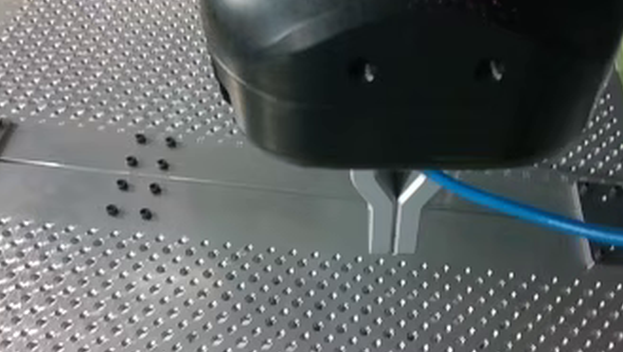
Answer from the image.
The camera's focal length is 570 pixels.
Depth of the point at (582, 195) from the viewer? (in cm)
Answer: about 56.7 cm
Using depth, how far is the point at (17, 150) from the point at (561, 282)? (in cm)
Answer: about 53.3 cm
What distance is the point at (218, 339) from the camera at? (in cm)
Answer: about 47.2 cm
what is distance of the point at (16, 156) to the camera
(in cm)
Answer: about 58.2 cm
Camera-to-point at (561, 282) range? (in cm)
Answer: about 50.7 cm
